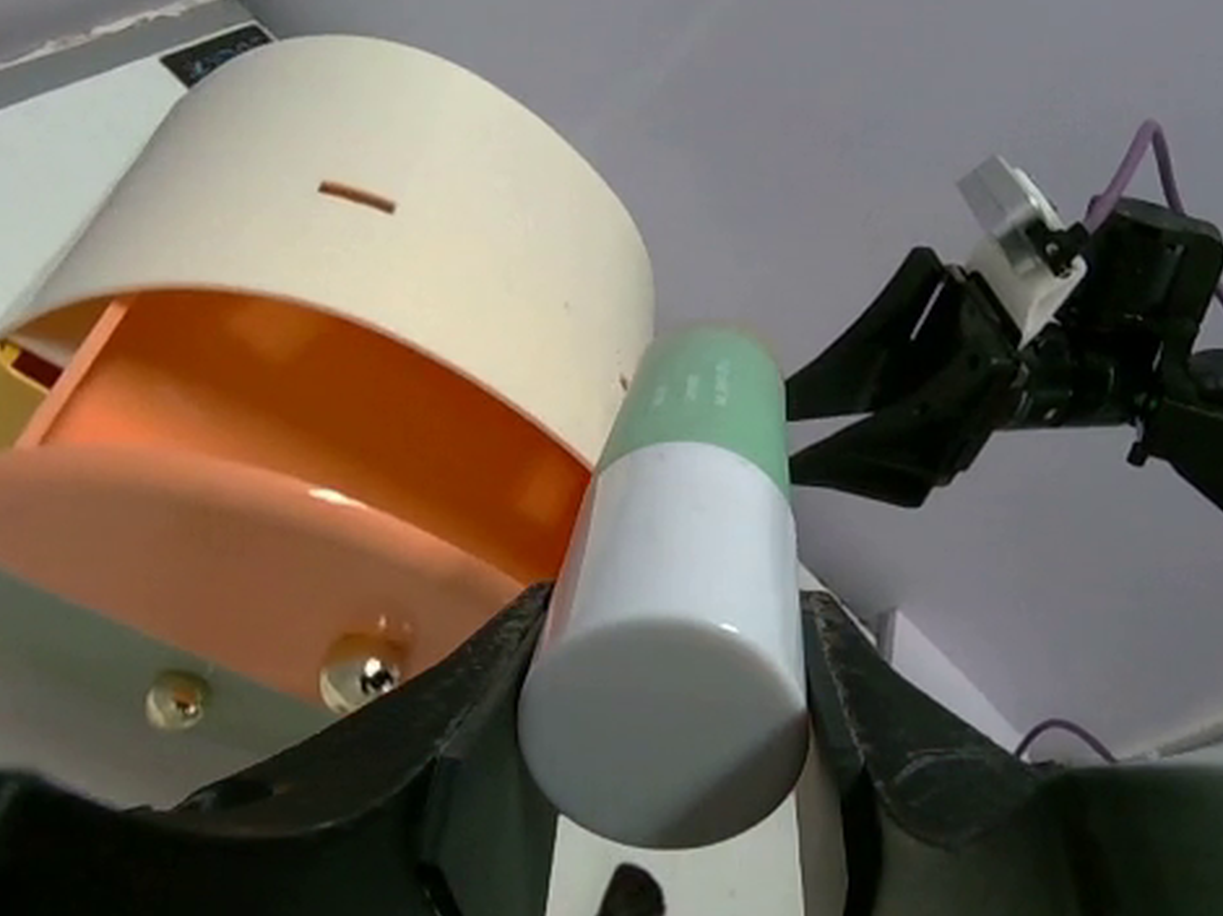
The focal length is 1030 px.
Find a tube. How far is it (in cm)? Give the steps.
Location: (685, 508)
Endpoints: (555, 588), (797, 588)
Span in pixels = 797 - 555 = 242 px
Real span ≈ 2.8 cm
Depth = focal length * real span / span in pixels = 1030 * 2.8 / 242 = 11.9 cm
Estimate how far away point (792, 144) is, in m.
0.752
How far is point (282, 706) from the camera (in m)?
0.393
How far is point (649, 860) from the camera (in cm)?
59.6
